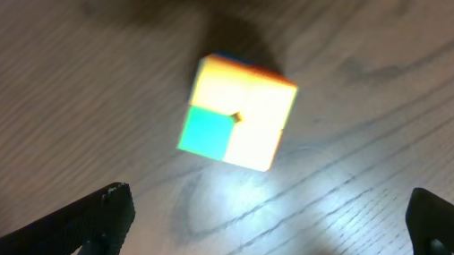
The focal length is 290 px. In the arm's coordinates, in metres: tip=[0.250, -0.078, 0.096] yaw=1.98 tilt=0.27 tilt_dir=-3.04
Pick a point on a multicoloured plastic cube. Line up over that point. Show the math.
Multicoloured plastic cube: at (242, 99)
Going straight down, the gripper lands at: (256, 148)
Error right in the image ≈ -0.008 m
Error up in the image ≈ 0.027 m
Image right, in the arm's axes = (cos(yaw), sin(yaw)) = (cos(1.98), sin(1.98)) = (-0.398, 0.917)
Image up, in the arm's axes = (-sin(yaw), cos(yaw)) = (-0.917, -0.398)
Move = error right · image right + error up · image up = -0.008 · (-0.398, 0.917) + 0.027 · (-0.917, -0.398) = (-0.022, -0.018) m
Goal = tip + move = (0.250, -0.078) + (-0.022, -0.018) = (0.228, -0.096) m
Length of the move = √((-0.022)² + (-0.018)²) = 0.028 m
Lined up before moving (within 0.02 m)? 0.028 ≥ 0.02, so no
